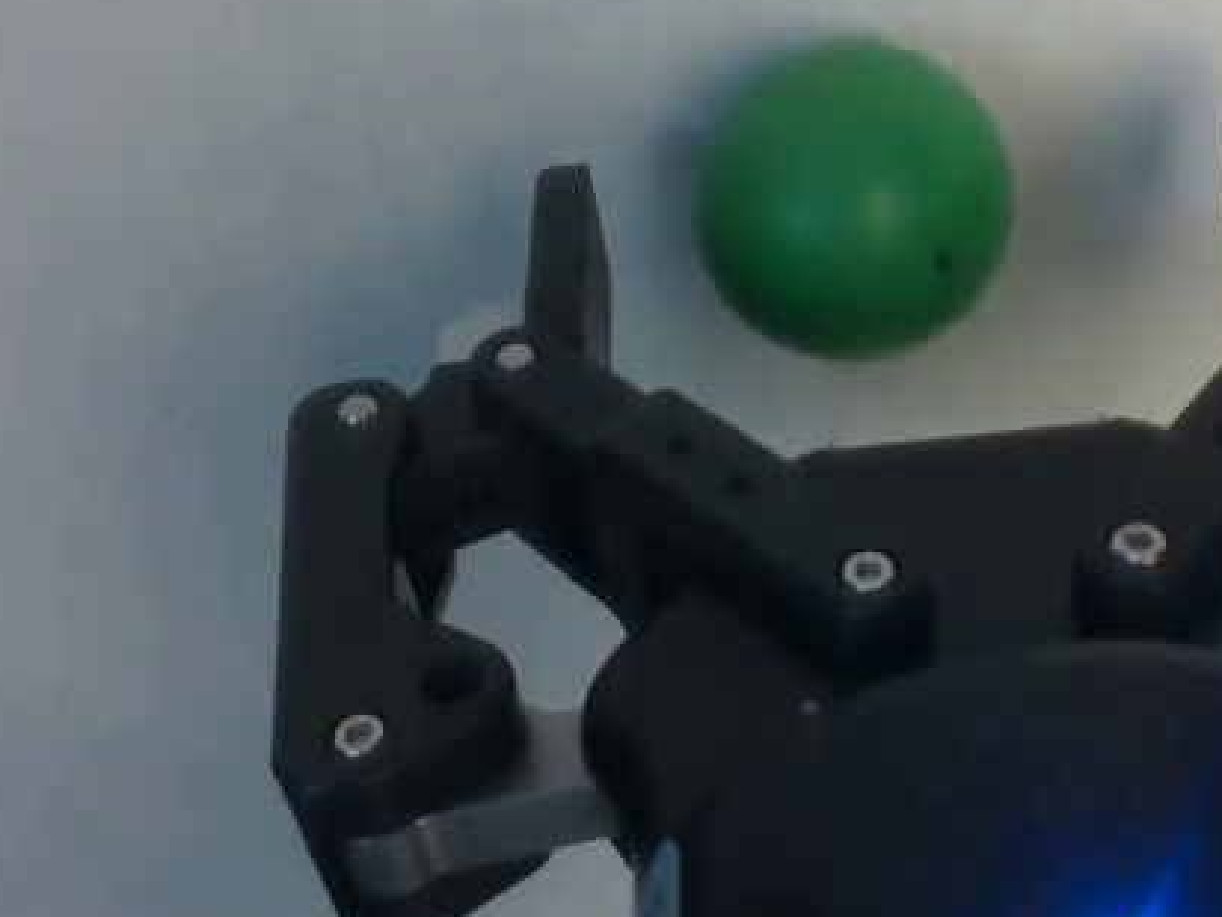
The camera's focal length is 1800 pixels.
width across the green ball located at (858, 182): 4.2 cm
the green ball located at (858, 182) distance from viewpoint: 23.3 cm
